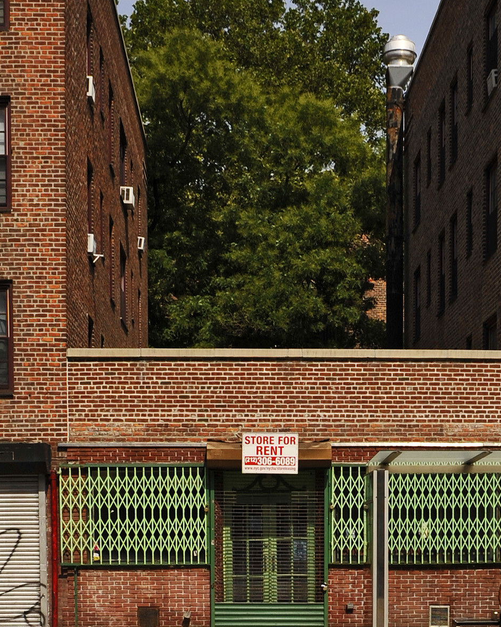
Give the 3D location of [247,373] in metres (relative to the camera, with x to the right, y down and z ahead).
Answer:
(-0.05, 1.04, 20.70)

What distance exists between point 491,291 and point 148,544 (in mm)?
8673

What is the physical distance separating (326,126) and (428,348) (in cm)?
1259

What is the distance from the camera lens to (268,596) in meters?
20.4

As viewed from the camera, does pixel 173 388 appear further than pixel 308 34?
No

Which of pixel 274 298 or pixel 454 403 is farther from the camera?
pixel 274 298

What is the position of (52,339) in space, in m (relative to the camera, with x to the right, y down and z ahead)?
(-3.40, 0.44, 20.63)

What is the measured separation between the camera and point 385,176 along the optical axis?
138 ft

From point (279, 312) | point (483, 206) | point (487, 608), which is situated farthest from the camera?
point (279, 312)

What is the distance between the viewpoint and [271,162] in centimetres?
4359

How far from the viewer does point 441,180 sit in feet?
104

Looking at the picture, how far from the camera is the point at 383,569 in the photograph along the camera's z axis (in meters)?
18.0

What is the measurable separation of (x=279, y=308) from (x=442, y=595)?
19.8 metres

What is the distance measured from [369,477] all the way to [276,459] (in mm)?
1618

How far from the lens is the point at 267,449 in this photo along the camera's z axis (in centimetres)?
2017

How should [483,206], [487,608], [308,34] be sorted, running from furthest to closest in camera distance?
[308,34] → [483,206] → [487,608]

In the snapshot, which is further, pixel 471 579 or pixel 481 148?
pixel 481 148

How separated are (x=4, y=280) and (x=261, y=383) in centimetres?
478

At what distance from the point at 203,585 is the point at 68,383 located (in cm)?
413

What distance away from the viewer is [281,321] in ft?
128

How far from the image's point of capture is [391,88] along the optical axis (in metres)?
37.2

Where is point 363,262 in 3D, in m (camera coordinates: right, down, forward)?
(4.01, -1.81, 42.17)

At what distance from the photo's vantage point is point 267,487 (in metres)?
20.5
